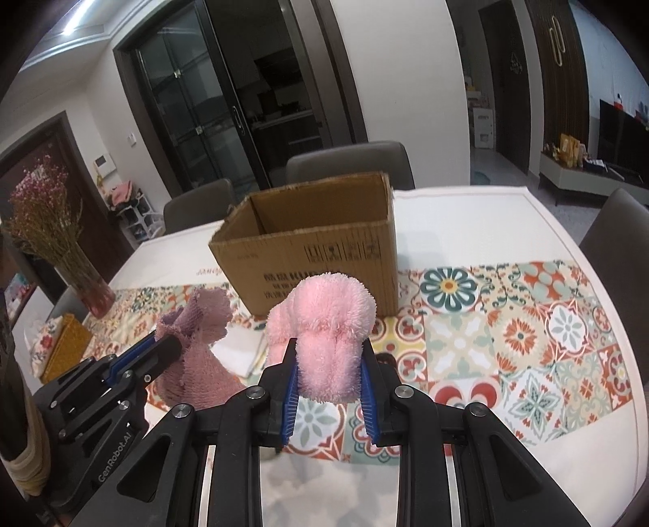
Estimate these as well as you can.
Am I right that the point at (489,253) is closer to the camera than the point at (248,108), or not? Return JSON.
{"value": true}

Looking from the camera, how much further away is the point at (406,249) than the point at (312,289), in m? Return JSON.
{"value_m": 0.31}

How far into the scene is the point at (499,132), counting from the camera, in m? Return JSON.
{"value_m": 2.25}

I'd like the distance from the camera to the point at (282,103). (in m) Return JSON.
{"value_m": 2.92}

please estimate depth for the point at (300,134)
(in m) Return JSON.
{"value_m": 2.97}

